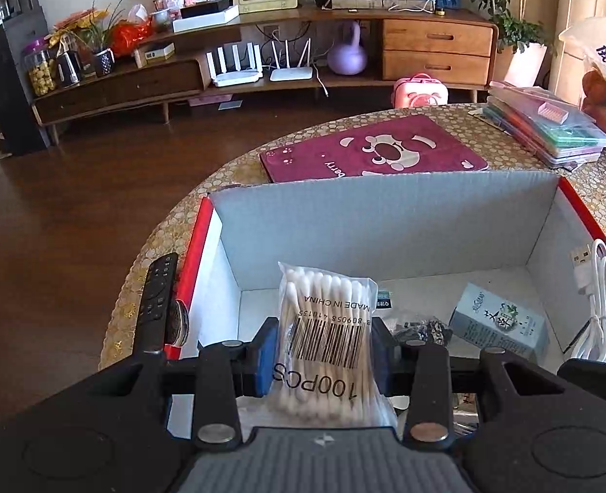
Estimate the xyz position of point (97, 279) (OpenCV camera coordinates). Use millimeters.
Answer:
(-694, 111, 1085)

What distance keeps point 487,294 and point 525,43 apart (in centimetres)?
157.1

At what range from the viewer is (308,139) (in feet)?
1.547

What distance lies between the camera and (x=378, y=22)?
4.420 ft

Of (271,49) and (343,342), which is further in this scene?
(271,49)

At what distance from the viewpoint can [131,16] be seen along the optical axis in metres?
1.446

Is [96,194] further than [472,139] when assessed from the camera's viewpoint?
Yes

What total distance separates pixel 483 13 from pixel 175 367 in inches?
75.52

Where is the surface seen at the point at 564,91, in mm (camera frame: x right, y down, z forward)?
(1285, -770, 1340)

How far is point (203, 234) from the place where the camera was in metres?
0.231

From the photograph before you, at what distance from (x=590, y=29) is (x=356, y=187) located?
525 millimetres

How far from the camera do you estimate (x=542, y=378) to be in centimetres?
6.9

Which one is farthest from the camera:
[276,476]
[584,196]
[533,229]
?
[584,196]

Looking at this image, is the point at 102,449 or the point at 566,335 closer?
the point at 102,449

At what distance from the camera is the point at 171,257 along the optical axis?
0.350m

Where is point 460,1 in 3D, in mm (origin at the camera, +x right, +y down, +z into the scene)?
(771, -1227, 1389)

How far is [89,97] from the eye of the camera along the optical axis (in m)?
1.605

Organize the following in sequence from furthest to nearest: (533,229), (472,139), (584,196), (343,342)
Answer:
(472,139), (584,196), (533,229), (343,342)

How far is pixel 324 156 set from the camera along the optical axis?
440 mm

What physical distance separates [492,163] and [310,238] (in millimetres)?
310

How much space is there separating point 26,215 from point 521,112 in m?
1.938

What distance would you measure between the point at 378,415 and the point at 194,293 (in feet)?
0.410

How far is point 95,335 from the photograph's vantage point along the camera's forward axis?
0.930 m
